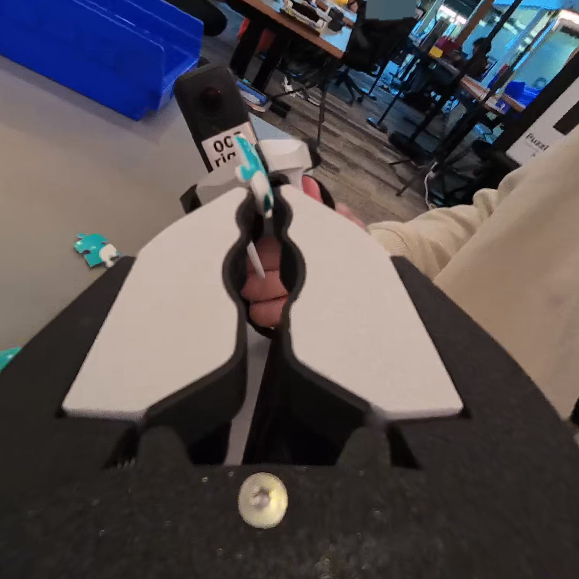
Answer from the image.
Query: Give me the range from the camera to the blue bin at pixel (39, 1).
a: 67.4 cm
b: 36.2 cm
c: 19.5 cm
Result: b
Query: Depth reading at the spot at pixel (298, 43)?
a: 164.3 cm
b: 608.1 cm
c: 316.1 cm
d: 85.4 cm
Result: a
Query: what depth is the grey table at pixel (80, 156) at
a: 66.4 cm
b: 36.9 cm
Result: b
Query: Depth estimate for the spot at pixel (470, 320), please.
a: 8.3 cm
b: 16.8 cm
Result: a
Query: Estimate the camera's range to the spot at pixel (148, 426).
a: 10.6 cm
b: 4.0 cm
c: 6.5 cm
d: 2.5 cm
Result: c
Query: I want to know how far the spot at pixel (315, 136) is from the camera.
a: 591.8 cm
b: 281.6 cm
Result: b
Query: Out of the spot at pixel (9, 245) and the spot at pixel (147, 342), which one is the farther away?
a: the spot at pixel (147, 342)
b: the spot at pixel (9, 245)
Result: b
Query: Along the viewing direction, how far away is the spot at pixel (142, 53)?
a: 66.6 cm
b: 111.2 cm
c: 39.8 cm
Result: c
